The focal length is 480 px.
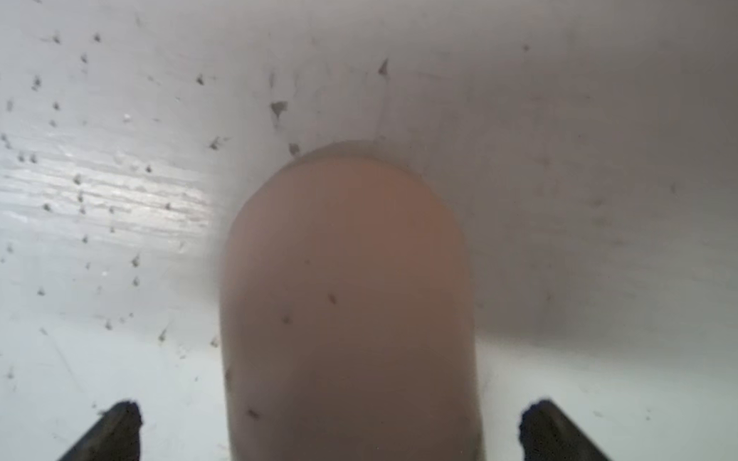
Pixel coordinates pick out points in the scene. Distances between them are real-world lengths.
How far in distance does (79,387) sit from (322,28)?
0.367 feet

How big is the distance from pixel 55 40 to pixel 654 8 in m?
0.134

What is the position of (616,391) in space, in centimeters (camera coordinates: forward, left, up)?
(14.3, -6.6, -3.9)

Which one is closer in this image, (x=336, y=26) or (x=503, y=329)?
(x=336, y=26)

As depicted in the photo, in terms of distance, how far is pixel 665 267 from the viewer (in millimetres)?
129

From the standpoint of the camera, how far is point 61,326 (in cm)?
12.6

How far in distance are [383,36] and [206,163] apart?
1.97 inches

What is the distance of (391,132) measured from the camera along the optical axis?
112 millimetres

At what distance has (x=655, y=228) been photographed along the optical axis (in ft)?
0.411

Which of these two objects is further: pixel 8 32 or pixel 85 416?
pixel 85 416

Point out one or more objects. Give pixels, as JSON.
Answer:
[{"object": "loose pink mouse", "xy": [350, 323]}]

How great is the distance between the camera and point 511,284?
5.08 inches

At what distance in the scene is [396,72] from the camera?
0.350 feet

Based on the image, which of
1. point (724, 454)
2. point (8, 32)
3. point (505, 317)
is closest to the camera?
point (8, 32)

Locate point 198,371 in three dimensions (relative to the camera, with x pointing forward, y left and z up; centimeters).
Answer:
(13.4, 4.7, -3.5)

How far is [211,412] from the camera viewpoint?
139mm

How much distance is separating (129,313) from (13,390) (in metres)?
0.042

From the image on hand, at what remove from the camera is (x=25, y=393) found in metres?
0.133
